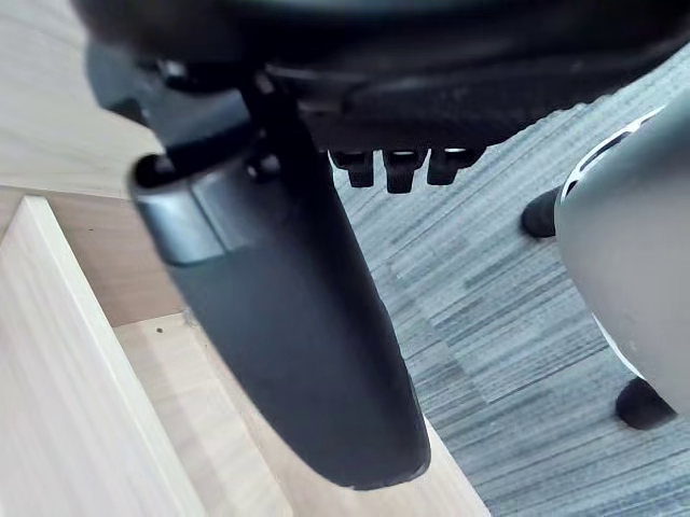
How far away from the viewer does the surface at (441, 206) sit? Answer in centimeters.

59.1 cm

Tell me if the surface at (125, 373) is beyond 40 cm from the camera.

no

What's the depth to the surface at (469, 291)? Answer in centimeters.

57.8 cm

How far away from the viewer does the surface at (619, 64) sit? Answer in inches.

1.9 in

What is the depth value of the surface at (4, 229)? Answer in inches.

10.5 in

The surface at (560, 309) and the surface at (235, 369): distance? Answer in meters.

0.587 m

